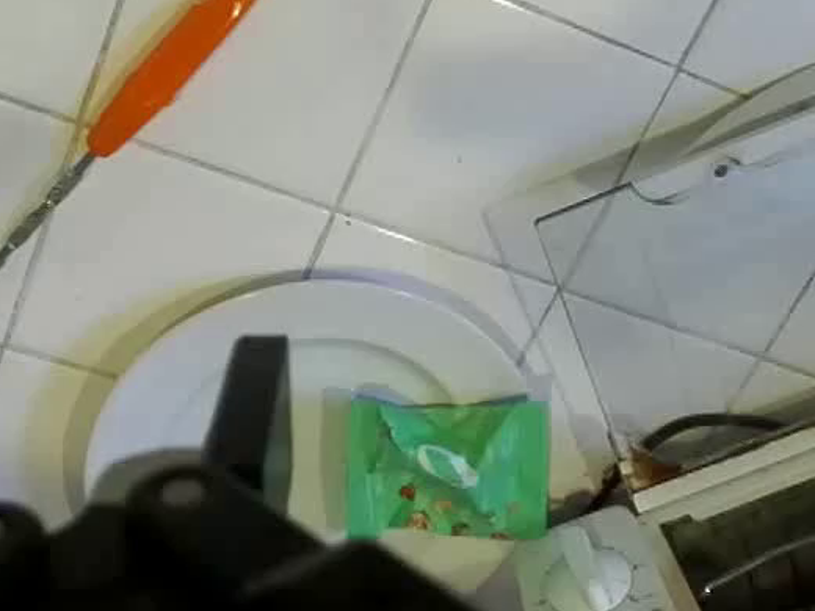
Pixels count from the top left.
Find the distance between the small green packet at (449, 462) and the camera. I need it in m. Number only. 0.532
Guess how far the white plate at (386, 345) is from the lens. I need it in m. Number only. 0.511
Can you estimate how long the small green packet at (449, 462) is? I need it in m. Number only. 0.094
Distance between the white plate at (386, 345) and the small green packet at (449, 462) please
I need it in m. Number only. 0.067
